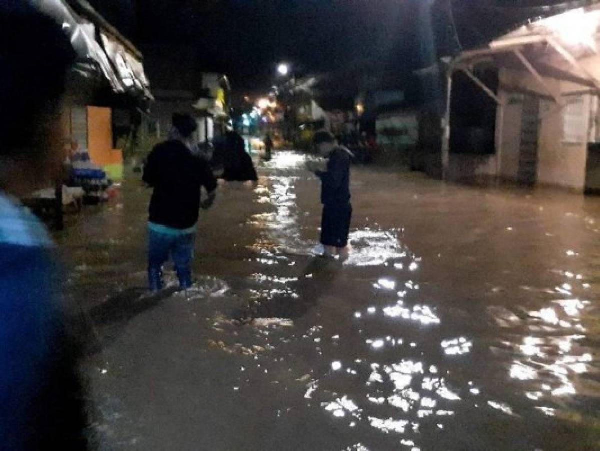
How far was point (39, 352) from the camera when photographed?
150 cm

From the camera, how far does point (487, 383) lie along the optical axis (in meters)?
4.66

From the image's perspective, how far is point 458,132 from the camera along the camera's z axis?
23.2 m

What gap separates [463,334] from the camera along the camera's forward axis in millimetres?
5695

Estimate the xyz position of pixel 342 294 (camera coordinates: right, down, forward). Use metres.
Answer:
(0.43, 0.70, 6.99)

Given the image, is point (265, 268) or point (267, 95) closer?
point (265, 268)

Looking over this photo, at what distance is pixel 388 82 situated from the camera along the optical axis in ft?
109

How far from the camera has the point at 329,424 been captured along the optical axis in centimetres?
401

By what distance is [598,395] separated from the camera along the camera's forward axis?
4.50 metres

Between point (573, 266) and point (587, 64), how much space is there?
10.2m

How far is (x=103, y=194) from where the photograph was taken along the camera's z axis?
1359 cm

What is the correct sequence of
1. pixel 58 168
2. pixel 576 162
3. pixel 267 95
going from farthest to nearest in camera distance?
pixel 267 95 > pixel 576 162 > pixel 58 168

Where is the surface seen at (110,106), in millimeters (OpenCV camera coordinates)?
(-4013, -2515, 14602)

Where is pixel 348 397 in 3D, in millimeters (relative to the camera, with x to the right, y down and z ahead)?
(309, 1096, 4398)

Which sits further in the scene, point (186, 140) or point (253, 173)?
point (253, 173)

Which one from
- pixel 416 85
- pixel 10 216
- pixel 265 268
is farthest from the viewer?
pixel 416 85

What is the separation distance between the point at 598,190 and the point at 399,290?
11.2 m

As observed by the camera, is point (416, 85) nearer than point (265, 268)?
No

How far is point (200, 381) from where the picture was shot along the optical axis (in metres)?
4.62

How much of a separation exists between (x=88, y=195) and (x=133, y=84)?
8.67 feet

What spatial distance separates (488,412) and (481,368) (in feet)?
2.50

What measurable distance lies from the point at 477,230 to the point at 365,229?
5.87 ft

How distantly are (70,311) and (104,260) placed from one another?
6.82 m
